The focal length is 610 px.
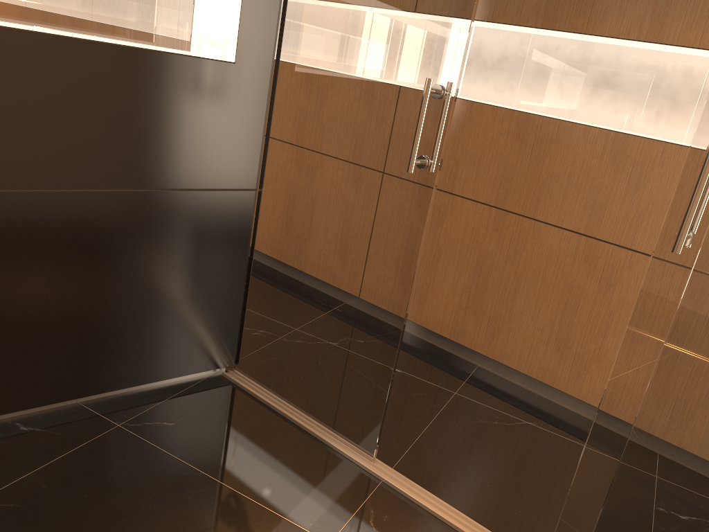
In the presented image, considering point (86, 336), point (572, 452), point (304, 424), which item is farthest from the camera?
point (572, 452)

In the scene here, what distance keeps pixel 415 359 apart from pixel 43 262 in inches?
80.5

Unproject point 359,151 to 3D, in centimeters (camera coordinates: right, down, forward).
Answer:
(2, -43, 233)

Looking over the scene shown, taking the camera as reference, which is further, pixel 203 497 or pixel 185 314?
pixel 185 314

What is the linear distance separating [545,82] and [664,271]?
64.2 inches

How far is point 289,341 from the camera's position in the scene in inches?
107

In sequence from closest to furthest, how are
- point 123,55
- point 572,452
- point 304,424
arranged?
point 123,55 → point 304,424 → point 572,452

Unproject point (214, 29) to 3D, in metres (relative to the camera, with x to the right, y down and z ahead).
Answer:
(-0.53, -0.90, 2.33)

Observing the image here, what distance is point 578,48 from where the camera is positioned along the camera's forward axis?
295 cm

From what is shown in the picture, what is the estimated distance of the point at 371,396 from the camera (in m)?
2.47

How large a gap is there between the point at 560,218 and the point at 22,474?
2.60m

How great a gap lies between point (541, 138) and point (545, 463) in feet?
5.19

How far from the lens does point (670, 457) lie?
5.80 feet

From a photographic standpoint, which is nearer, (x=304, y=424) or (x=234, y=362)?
(x=304, y=424)

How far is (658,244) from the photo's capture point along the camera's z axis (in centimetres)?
174

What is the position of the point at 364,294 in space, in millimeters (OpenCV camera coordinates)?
(40, 113, 2417)

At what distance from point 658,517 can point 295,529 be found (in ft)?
3.79

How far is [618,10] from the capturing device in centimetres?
281

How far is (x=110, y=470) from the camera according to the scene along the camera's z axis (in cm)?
223

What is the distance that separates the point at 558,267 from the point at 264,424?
1669 mm

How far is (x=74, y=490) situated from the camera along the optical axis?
82.9 inches

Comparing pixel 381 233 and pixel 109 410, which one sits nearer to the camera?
pixel 381 233

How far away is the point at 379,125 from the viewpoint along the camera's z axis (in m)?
2.26
